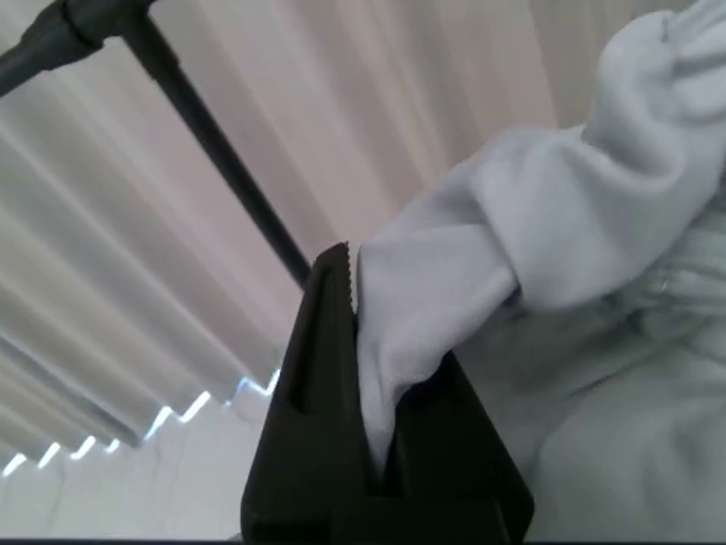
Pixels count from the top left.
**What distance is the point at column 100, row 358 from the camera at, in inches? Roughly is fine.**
56 inches

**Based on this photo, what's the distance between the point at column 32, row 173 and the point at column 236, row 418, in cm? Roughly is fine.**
94 centimeters

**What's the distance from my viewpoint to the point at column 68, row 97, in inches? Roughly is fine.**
37 inches

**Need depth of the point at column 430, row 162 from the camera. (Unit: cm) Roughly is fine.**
110 centimeters

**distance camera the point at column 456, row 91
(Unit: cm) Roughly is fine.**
101 centimeters

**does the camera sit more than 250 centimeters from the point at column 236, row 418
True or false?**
false

